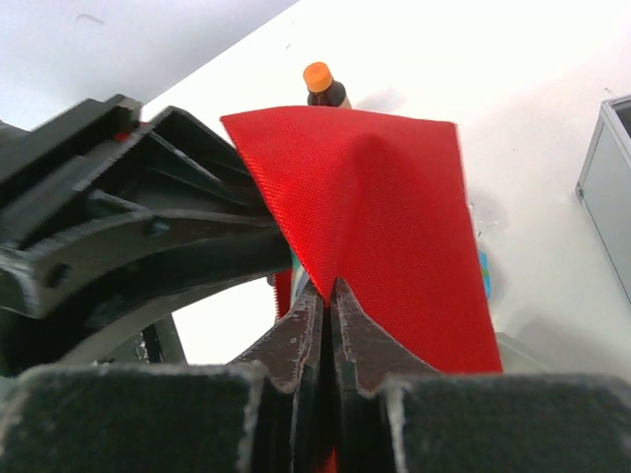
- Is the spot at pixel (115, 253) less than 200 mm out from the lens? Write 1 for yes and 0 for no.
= 1
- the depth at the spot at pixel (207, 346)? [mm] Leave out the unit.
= 452
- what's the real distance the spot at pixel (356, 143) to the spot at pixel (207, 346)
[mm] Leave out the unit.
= 347
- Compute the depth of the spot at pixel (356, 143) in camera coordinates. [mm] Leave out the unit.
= 169
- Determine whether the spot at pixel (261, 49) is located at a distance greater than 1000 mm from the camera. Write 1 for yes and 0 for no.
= 0
